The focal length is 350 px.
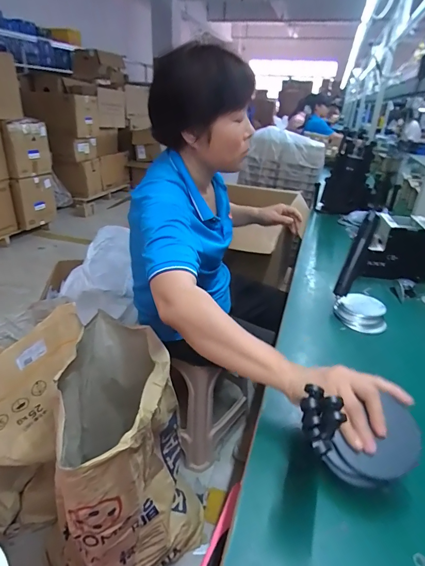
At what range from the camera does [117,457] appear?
0.569 m

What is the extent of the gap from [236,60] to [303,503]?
2.509 ft

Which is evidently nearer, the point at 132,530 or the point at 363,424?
the point at 363,424

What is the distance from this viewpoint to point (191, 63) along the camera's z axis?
0.641 m

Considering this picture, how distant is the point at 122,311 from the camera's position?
118.3 centimetres

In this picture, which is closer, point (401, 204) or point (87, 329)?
point (87, 329)

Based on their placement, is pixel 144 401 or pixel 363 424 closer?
pixel 363 424

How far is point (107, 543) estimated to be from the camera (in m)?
0.668

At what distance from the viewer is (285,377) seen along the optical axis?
0.475m

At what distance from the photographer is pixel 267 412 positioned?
0.523m

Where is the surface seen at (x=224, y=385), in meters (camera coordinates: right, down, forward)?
(0.053, 0.448, 1.521)

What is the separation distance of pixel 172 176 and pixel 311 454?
0.579 m

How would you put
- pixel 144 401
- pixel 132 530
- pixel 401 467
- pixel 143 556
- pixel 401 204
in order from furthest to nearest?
pixel 401 204
pixel 143 556
pixel 132 530
pixel 144 401
pixel 401 467

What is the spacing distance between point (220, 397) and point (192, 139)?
108.1 cm

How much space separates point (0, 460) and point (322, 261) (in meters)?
0.987

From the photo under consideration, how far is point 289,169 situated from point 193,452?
5.257 ft

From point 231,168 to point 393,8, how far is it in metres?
2.284

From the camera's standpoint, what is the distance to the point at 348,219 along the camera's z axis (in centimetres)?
137.2

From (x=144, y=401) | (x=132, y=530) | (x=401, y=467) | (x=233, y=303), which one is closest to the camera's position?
(x=401, y=467)

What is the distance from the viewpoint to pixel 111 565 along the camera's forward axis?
0.740m

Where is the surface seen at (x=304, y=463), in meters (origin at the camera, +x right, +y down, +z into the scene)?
(0.117, 0.231, 0.445)

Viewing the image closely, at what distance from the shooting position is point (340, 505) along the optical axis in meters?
0.403

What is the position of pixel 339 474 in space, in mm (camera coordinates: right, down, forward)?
(149, 226, 410)
